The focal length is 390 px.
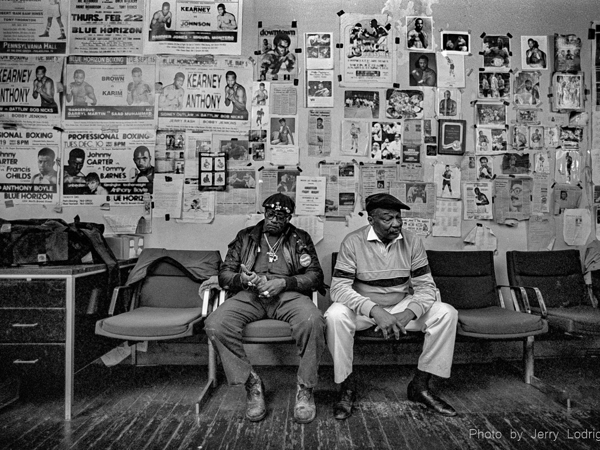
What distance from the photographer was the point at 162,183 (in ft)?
11.4

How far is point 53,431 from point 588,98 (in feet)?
16.3

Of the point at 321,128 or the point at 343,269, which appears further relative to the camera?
the point at 321,128

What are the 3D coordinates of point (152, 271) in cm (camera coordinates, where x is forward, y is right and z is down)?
(317, -121, 38)

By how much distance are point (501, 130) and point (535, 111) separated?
0.37 meters

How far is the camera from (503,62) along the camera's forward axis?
141 inches

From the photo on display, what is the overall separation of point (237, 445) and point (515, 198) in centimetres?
310

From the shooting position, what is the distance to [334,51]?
3.54 meters

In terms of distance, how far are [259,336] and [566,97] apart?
3.51 metres

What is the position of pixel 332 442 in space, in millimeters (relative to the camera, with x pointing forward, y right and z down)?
(2123, 179, 1194)

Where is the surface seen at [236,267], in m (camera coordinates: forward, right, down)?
(2.93, -0.48, 0.32)

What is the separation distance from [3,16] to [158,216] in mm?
2252

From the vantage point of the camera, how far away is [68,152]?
3.44m

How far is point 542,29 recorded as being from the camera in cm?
361

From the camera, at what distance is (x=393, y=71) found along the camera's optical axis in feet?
11.6

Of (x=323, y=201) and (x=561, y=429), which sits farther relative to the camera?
(x=323, y=201)

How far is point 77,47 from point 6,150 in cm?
111

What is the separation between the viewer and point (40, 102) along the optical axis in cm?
343

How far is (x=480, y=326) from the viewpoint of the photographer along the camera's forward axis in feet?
8.36

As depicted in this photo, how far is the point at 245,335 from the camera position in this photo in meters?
2.47

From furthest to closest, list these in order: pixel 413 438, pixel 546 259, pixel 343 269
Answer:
1. pixel 546 259
2. pixel 343 269
3. pixel 413 438

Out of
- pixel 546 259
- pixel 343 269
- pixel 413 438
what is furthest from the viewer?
pixel 546 259

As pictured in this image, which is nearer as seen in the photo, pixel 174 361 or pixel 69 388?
pixel 69 388
